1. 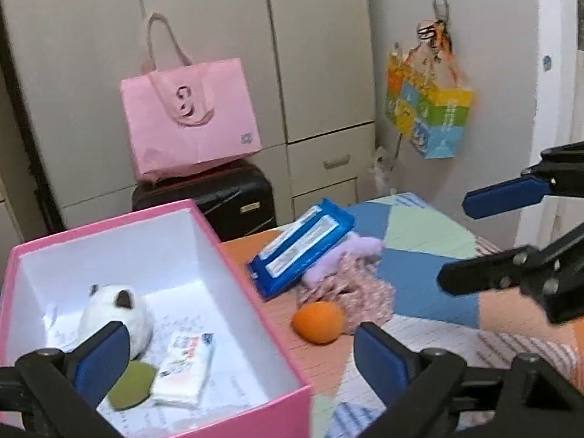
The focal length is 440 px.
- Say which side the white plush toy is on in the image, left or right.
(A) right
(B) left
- (B)
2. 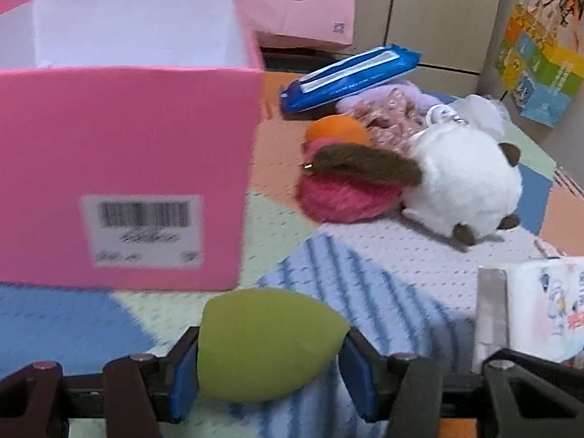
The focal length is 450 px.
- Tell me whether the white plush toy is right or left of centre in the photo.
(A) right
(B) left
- (A)
